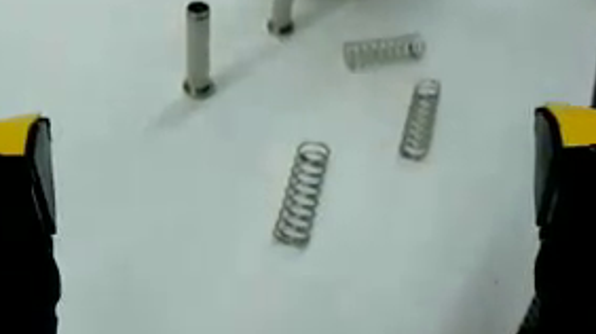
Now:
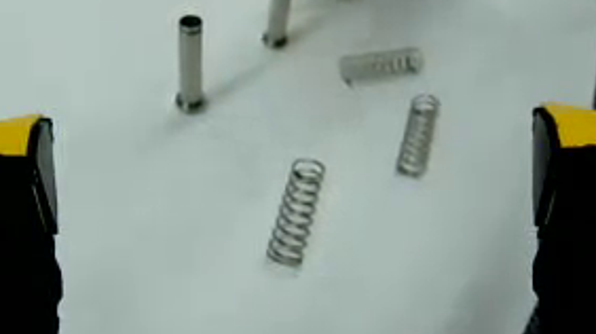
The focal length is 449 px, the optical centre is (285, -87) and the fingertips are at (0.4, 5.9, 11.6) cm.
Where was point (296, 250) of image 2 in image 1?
[302, 231]
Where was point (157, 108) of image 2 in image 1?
[165, 94]
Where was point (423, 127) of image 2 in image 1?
[426, 112]
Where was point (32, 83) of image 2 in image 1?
[40, 74]
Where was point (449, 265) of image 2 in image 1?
[453, 247]
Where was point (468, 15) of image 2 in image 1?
[467, 2]
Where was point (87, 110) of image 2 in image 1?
[92, 102]
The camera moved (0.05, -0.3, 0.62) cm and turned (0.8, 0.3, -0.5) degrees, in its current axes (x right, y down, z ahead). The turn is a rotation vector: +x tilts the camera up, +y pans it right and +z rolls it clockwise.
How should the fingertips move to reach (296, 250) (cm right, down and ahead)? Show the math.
Same point in image 1: (302, 231)
Lens distortion: too large to triangulate
Estimated depth ≈ 15.4 cm
Right of the camera ≈ 0.5 cm
Down from the camera ≈ 14.6 cm
Offset = (right, down, depth) − fingertips = (0.5, 14.6, 15.4) − (0.4, 5.9, 11.6) = (0.1, 8.7, 3.8) cm
If I closed now, would that point be between the fingertips? no
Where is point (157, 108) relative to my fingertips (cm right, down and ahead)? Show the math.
Same point in image 1: (165, 94)
Lens distortion: too large to triangulate
Estimated depth ≈ 21.9 cm
Right of the camera ≈ -6.9 cm
Down from the camera ≈ 10.5 cm
Offset = (right, down, depth) − fingertips = (-6.9, 10.5, 21.9) − (0.4, 5.9, 11.6) = (-7.3, 4.6, 10.3) cm
If I closed now, would that point be between the fingertips? no
